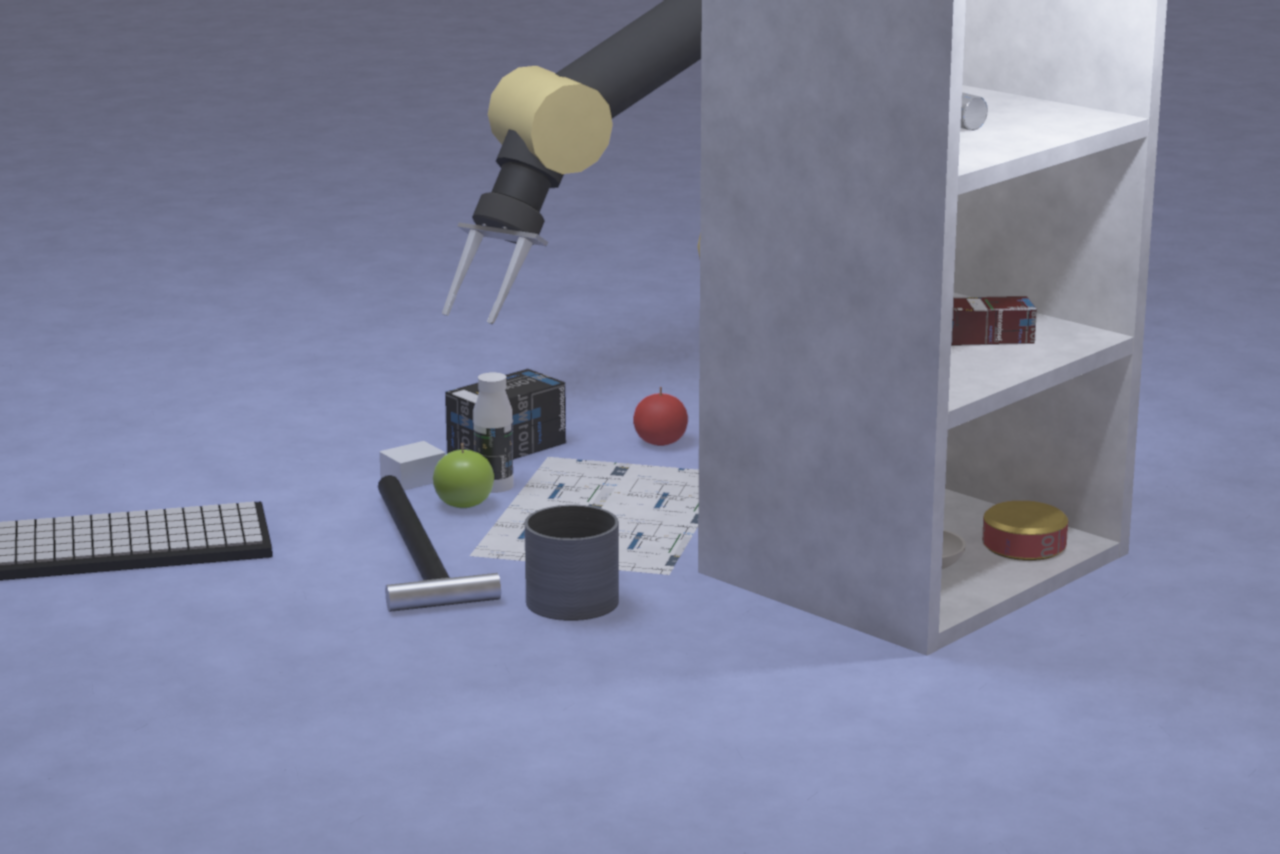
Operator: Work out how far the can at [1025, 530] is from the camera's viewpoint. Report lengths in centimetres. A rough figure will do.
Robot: 254
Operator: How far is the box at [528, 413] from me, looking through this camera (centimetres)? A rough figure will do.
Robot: 287
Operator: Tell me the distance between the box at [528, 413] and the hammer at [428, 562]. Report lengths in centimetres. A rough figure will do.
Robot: 38
